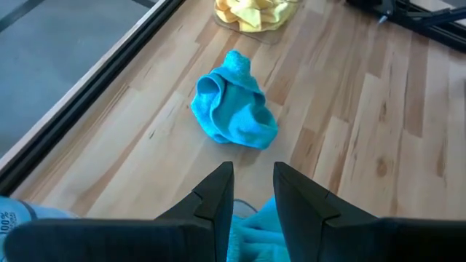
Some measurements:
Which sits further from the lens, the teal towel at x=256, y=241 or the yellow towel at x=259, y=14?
The more distant is the yellow towel.
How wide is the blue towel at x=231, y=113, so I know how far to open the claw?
Somewhere near 11.0 cm.
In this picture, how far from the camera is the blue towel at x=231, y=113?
I'd estimate 34.1 cm.
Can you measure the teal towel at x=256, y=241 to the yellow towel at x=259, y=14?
Approximately 38.1 cm.
